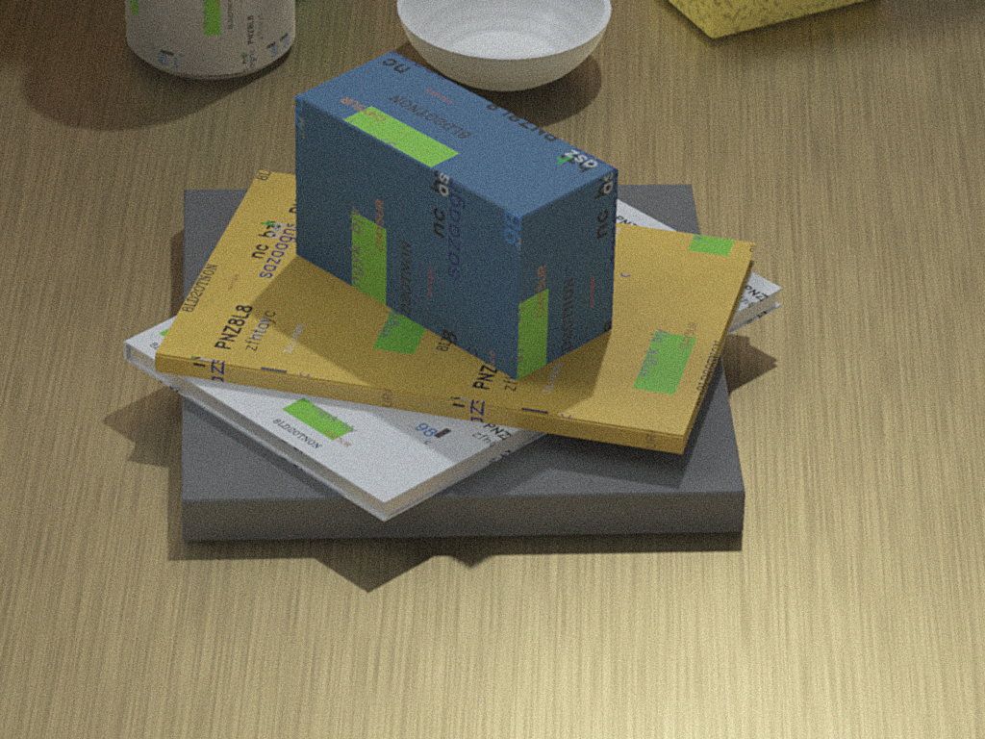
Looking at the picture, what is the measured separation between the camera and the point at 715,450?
6.344 feet

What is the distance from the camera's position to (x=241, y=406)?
1937mm

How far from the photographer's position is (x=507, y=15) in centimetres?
227.7

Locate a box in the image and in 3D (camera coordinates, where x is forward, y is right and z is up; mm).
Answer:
(456, 214), at (1926, -16, 67)

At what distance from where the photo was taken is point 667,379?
1.95 metres

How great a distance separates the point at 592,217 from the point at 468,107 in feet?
0.27

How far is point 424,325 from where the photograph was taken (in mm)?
1973

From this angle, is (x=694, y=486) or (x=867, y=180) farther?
(x=867, y=180)

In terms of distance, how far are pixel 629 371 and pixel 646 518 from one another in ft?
0.24

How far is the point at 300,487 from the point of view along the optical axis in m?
1.91

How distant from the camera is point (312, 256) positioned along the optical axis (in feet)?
6.61

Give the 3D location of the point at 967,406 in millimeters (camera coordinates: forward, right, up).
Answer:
(2005, 213, -17)

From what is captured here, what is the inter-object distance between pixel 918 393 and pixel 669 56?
32.0 cm

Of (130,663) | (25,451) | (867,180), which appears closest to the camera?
(130,663)

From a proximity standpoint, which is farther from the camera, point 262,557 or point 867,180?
point 867,180

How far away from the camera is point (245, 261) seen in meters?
2.02

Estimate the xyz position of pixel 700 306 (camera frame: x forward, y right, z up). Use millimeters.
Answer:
(1994, 93, 28)

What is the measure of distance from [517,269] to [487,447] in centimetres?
7.8
